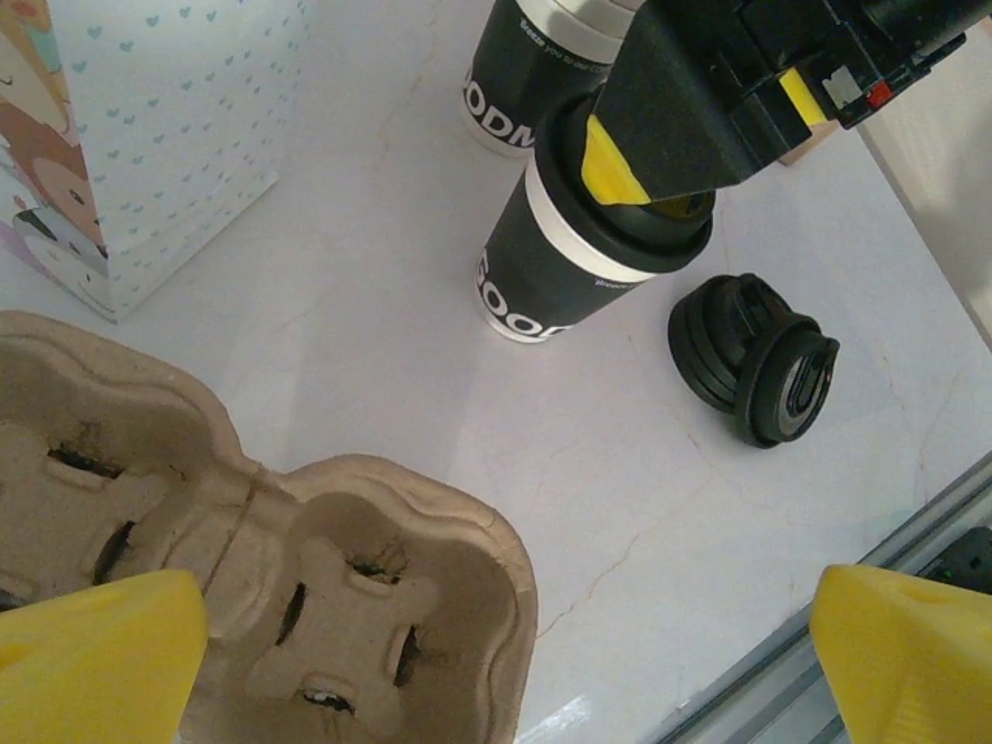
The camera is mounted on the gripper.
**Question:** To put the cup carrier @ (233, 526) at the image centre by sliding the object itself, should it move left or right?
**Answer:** right

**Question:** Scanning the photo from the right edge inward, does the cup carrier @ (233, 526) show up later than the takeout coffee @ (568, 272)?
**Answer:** yes

